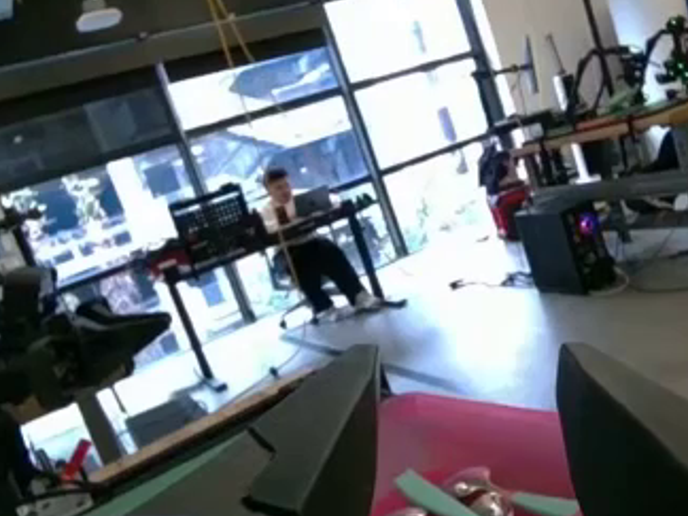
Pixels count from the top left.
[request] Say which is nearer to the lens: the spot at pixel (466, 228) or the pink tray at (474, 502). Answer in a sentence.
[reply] In the comparison between the spot at pixel (466, 228) and the pink tray at (474, 502), the closer to the camera is the pink tray at (474, 502).
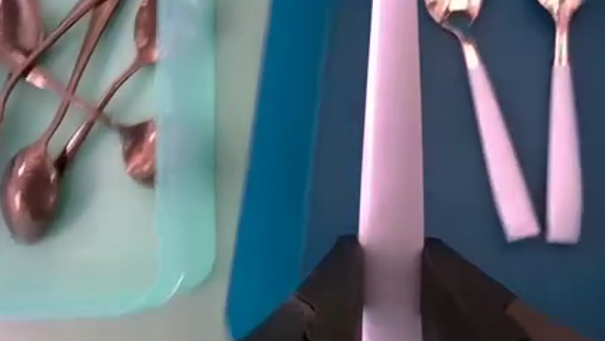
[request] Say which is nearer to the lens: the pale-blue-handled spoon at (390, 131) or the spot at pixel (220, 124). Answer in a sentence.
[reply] In the comparison between the pale-blue-handled spoon at (390, 131) and the spot at pixel (220, 124), the closer to the camera is the pale-blue-handled spoon at (390, 131).
